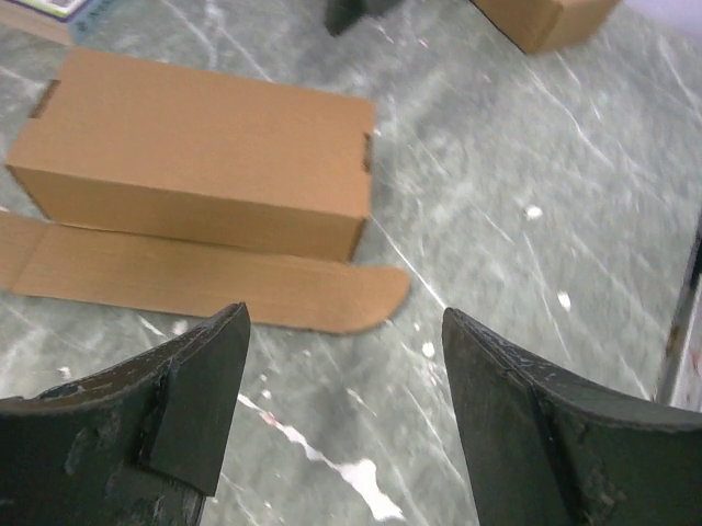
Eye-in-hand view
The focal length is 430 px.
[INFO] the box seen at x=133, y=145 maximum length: 17.9 cm.
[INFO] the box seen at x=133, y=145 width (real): 10.1 cm.
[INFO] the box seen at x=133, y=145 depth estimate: 22.2 cm.
